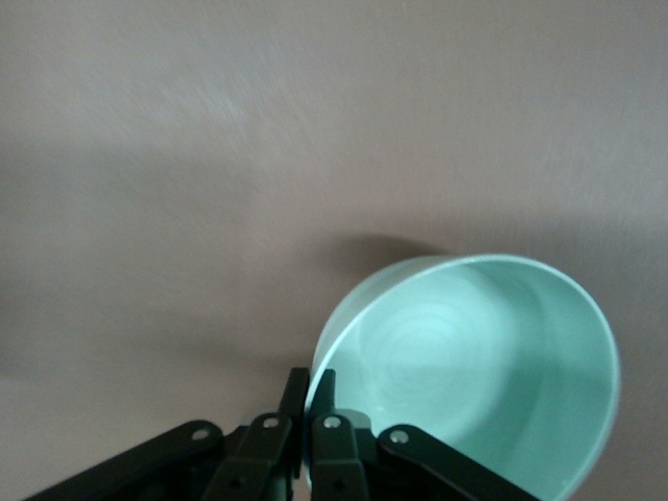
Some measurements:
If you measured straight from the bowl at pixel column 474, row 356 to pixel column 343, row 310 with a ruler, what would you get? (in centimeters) About 7 cm.
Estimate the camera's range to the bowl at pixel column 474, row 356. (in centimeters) About 18 cm.
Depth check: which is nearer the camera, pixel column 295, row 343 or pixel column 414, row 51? Pixel column 414, row 51.
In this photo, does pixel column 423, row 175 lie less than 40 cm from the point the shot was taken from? Yes.
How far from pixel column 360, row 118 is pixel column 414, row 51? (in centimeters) About 3 cm.
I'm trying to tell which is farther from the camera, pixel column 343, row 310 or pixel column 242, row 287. Pixel column 242, row 287.
